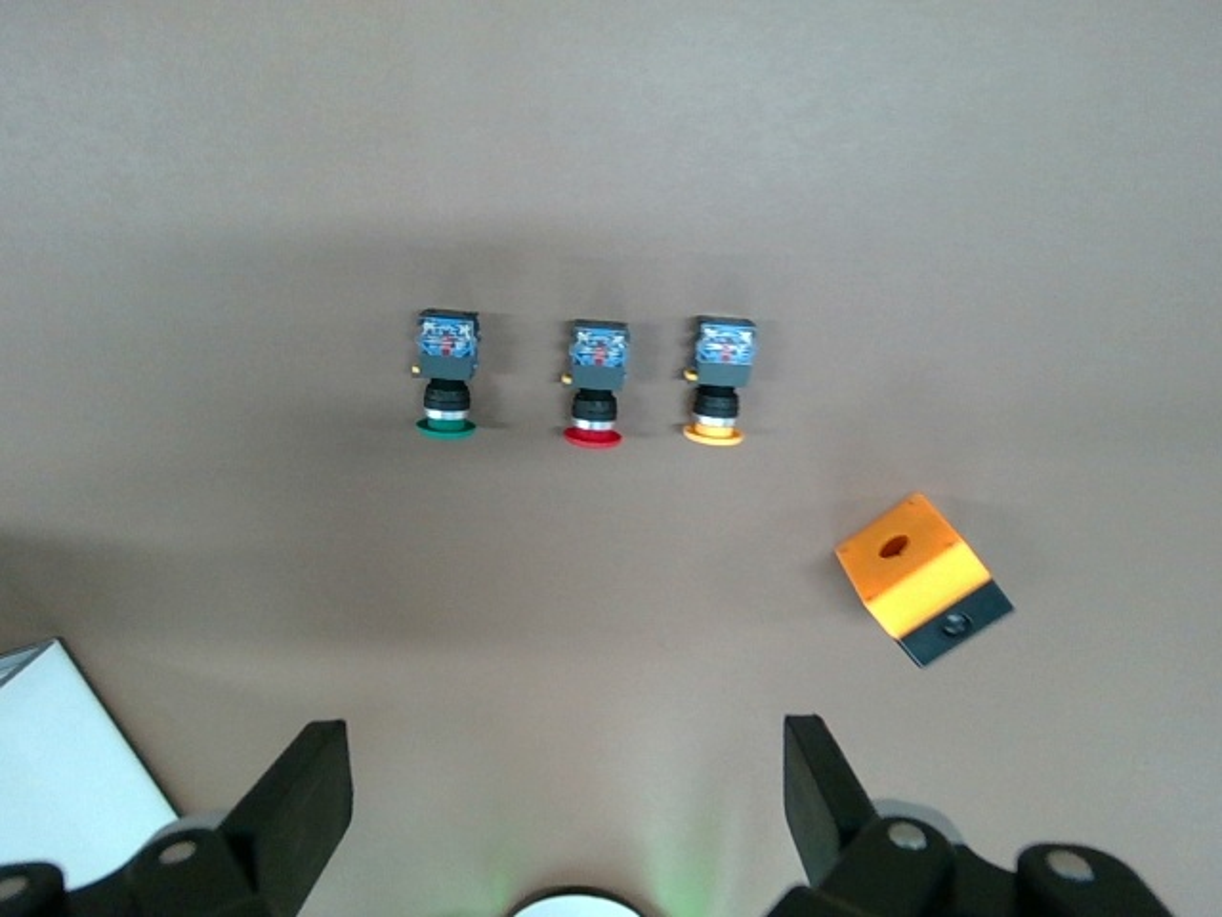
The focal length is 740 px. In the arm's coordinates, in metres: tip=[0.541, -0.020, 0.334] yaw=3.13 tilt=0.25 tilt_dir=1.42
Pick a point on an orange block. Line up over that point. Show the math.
Orange block: at (923, 579)
Going straight down, the gripper lands at: (609, 380)
Gap right in the image: about 0.192 m
Gap up in the image: about -0.115 m
Image right, in the arm's axes = (cos(yaw), sin(yaw)) = (cos(3.13), sin(3.13)) = (-1.000, 0.012)
Image up, in the arm's axes = (-sin(yaw), cos(yaw)) = (-0.012, -1.000)
Move = gap right * image right + gap up * image up = 0.192 * (-1.000, 0.012) + (-0.115) * (-0.012, -1.000) = (-0.191, 0.117) m
New position = tip + move = (0.541, -0.020) + (-0.191, 0.117) = (0.350, 0.097) m
Length of the move = sqrt((-0.191)^2 + 0.117^2) = 0.224 m
Lined up before the move (within 0.02 m)? 0.224 >= 0.02, so no
